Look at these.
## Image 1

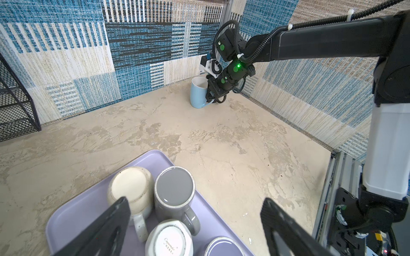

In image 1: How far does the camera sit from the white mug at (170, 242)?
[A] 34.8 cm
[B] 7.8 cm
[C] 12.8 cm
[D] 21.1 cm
[D] 21.1 cm
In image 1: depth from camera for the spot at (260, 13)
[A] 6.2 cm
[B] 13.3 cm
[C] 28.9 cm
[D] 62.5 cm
[D] 62.5 cm
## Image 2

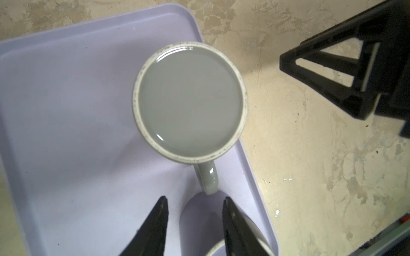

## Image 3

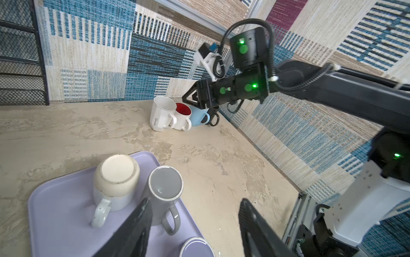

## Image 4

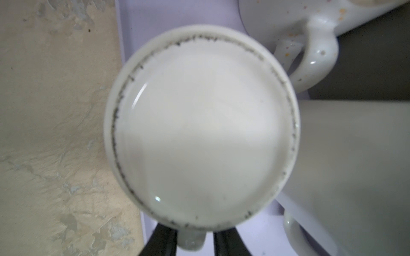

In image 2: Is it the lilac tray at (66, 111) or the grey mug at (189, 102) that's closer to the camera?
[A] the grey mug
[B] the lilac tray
[A] the grey mug
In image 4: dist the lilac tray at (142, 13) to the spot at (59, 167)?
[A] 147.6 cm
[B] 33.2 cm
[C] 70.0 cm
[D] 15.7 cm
[D] 15.7 cm
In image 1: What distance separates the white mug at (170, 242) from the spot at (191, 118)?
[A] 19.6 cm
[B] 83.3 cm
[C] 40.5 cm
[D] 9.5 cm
[C] 40.5 cm
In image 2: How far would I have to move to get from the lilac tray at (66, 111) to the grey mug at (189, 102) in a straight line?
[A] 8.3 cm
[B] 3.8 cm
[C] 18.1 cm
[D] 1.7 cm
[C] 18.1 cm
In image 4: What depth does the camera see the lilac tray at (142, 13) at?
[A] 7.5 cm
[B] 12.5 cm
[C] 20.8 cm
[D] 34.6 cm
[B] 12.5 cm
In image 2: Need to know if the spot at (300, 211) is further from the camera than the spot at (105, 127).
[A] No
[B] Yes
[B] Yes
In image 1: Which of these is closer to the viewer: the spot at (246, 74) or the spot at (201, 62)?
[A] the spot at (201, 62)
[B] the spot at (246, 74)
[B] the spot at (246, 74)
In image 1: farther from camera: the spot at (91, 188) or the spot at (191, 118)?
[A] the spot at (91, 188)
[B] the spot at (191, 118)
[B] the spot at (191, 118)
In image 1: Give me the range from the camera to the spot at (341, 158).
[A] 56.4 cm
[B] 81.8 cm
[A] 56.4 cm
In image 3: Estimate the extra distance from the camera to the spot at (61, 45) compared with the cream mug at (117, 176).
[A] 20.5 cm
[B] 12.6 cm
[B] 12.6 cm
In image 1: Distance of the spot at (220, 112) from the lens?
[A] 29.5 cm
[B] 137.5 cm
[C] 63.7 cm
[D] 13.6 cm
[C] 63.7 cm
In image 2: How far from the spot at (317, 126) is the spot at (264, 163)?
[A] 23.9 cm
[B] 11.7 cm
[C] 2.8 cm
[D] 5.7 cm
[B] 11.7 cm
